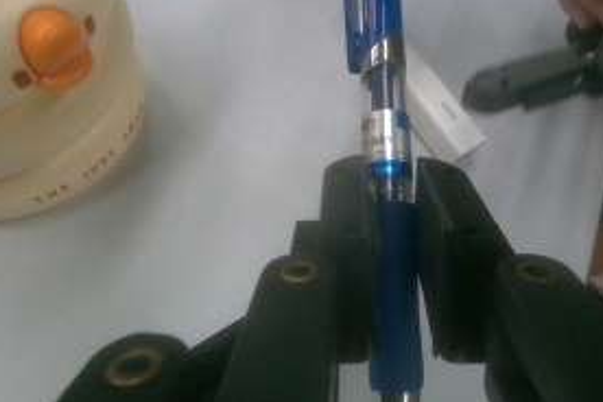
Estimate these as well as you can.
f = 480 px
For the orange knob to be kept by the crop, which half of the frame should be trimmed off, right or left?
right

Suppose a fan blew on the orange knob from the side that faces the centre of the picture. Which way would it get pushed, right or left?
left

Was the camera aimed too far left to have the cream holder at (16, 84) centred?
no

